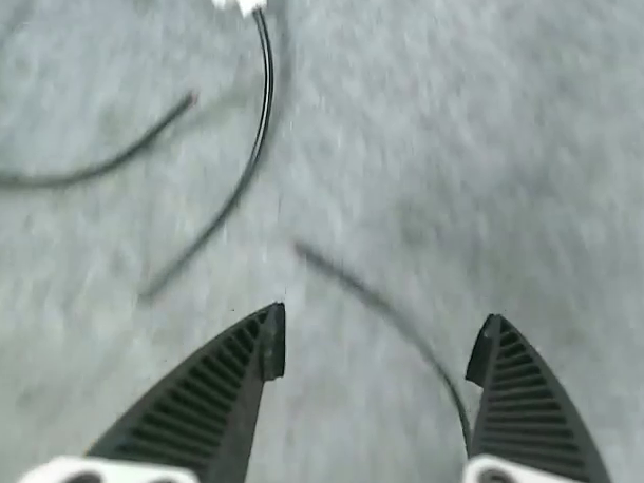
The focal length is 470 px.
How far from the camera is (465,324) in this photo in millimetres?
213

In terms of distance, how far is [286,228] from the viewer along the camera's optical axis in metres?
0.200

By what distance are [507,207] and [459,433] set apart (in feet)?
0.347

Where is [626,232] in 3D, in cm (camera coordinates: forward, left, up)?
(21.9, -14.1, 0.4)

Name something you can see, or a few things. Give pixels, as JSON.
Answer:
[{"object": "thin black wire", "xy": [393, 312]}]

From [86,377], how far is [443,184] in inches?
6.67

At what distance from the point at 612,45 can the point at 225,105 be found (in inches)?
6.68

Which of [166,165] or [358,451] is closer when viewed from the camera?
[166,165]

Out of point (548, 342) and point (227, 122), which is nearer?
point (227, 122)

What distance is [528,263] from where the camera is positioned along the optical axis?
214 mm

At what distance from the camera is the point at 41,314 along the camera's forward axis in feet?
0.629

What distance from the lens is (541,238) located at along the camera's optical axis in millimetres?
214

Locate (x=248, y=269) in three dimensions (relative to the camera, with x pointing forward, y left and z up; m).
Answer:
(0.199, 0.031, -0.012)

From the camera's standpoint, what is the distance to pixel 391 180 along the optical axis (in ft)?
0.666

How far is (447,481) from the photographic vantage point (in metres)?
0.220

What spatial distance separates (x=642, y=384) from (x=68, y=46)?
11.54 inches

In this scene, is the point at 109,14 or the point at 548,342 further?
the point at 548,342

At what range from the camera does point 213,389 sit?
0.312 feet
